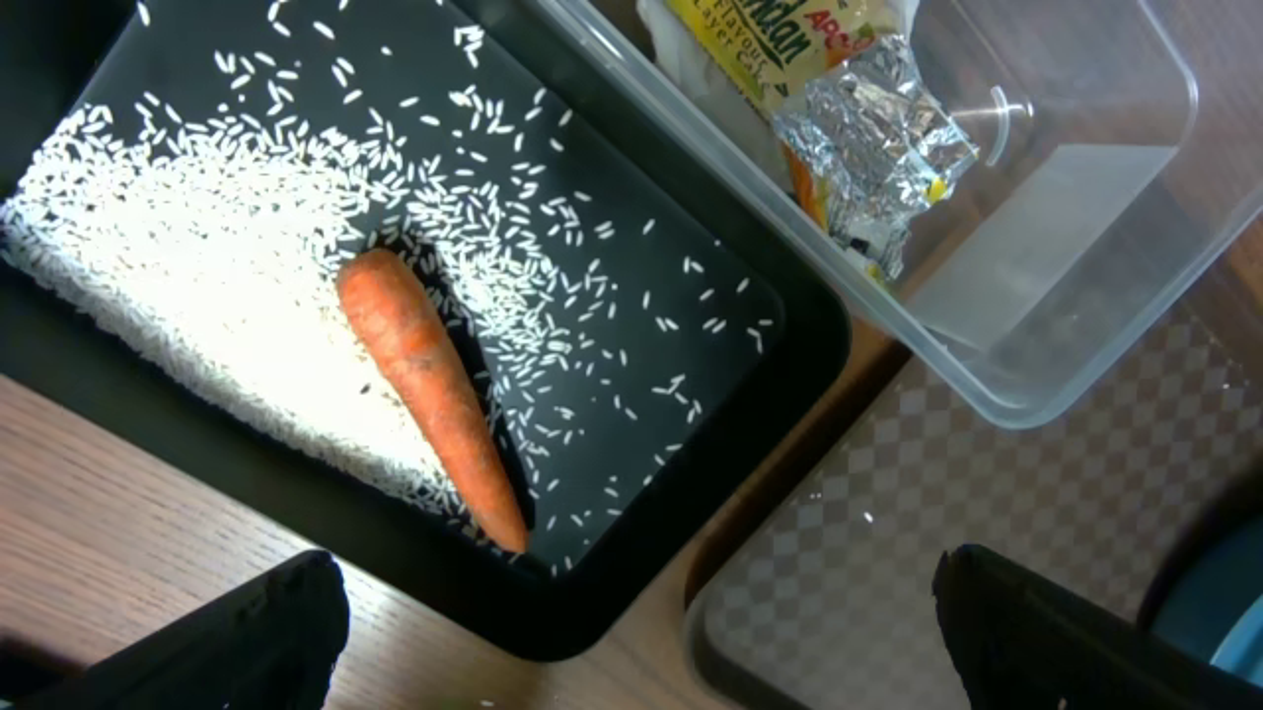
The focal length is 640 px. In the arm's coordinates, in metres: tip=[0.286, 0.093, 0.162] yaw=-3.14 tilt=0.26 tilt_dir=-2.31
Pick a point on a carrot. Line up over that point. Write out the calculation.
Carrot: pixel (387, 308)
Spot straight below the gripper: (560, 328)
Error right in the picture ≈ -0.060 m
Error up in the picture ≈ 0.015 m
Picture right, in the arm's axes = (cos(yaw), sin(yaw)) = (cos(-3.14), sin(-3.14)) = (-1.000, -0.002)
Picture up, in the arm's axes = (-sin(yaw), cos(yaw)) = (0.002, -1.000)
Move = error right × picture right + error up × picture up = -0.060 × (-1.000, -0.002) + 0.015 × (0.002, -1.000) = (0.060, -0.015) m
Goal = tip + move = (0.286, 0.093) + (0.060, -0.015) = (0.346, 0.078) m
Length of the move = √(0.060² + (-0.015)²) = 0.062 m
Lined up before the move (within 0.02 m)? 0.062 ≥ 0.02, so no
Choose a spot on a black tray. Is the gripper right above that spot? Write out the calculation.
Black tray: pixel (541, 614)
Spot straight below the gripper: (560, 328)
Error right in the picture ≈ -0.011 m
Error up in the picture ≈ -0.124 m
Picture right, in the arm's axes = (cos(yaw), sin(yaw)) = (cos(-3.14), sin(-3.14)) = (-1.000, -0.002)
Picture up, in the arm's axes = (-sin(yaw), cos(yaw)) = (0.002, -1.000)
Move = error right × picture right + error up × picture up = -0.011 × (-1.000, -0.002) + (-0.124) × (0.002, -1.000) = (0.011, 0.124) m
Goal = tip + move = (0.286, 0.093) + (0.011, 0.124) = (0.297, 0.217) m
Length of the move = √(0.011² + 0.124²) = 0.124 m
Lined up (within 0.02 m)? 0.124 ≥ 0.02, so no
